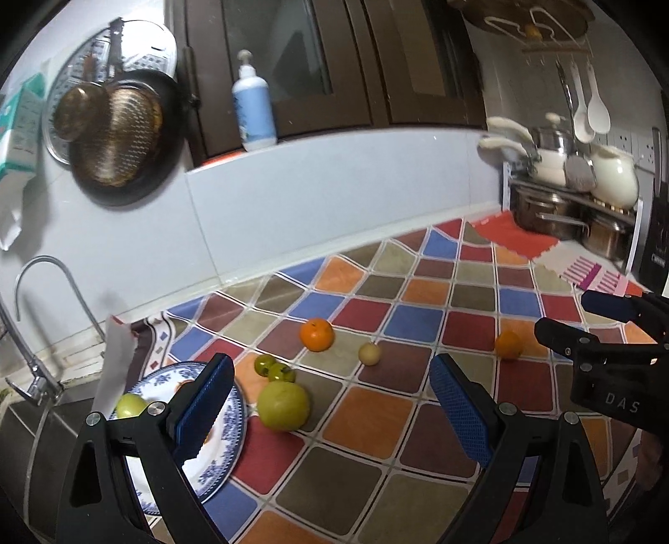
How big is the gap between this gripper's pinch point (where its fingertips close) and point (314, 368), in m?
0.172

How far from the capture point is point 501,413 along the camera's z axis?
0.062 m

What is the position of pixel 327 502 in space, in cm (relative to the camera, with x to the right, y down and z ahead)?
(-0.3, 17.5, 15.2)

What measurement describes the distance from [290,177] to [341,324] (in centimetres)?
25.0

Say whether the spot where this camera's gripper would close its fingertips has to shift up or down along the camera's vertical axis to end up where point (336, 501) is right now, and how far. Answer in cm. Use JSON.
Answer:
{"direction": "down", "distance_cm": 13.9}

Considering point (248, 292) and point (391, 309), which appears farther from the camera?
point (248, 292)

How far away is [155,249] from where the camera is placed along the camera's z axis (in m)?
0.360

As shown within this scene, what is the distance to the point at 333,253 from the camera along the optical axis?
45.8 cm

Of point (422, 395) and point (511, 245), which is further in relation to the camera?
point (511, 245)

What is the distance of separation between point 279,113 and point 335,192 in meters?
0.194

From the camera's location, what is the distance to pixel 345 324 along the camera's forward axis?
352 mm

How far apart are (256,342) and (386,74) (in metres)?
0.592

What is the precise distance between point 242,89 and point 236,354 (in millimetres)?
410

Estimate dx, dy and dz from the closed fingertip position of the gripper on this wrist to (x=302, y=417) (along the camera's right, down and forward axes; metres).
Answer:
(-0.026, 0.086, 0.080)

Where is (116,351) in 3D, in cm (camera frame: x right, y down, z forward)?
(-35.3, 11.0, 30.2)

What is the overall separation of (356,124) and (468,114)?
0.359 m

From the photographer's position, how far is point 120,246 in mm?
331

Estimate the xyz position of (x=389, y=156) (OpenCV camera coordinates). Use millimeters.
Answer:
(109, -243, 437)

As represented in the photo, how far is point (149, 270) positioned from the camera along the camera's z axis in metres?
0.371

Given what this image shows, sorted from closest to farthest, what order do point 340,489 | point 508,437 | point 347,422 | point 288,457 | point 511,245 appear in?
1. point 508,437
2. point 340,489
3. point 288,457
4. point 347,422
5. point 511,245

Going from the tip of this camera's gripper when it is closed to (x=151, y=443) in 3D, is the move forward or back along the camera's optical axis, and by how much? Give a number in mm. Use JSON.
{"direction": "back", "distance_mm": 82}

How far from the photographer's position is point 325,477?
0.567 feet

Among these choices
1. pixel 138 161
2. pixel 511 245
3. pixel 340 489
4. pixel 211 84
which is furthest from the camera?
pixel 511 245

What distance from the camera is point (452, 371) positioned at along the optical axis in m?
0.090

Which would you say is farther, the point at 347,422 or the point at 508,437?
the point at 347,422

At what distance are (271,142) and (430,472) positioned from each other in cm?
48.2

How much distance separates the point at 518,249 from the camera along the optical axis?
445 millimetres
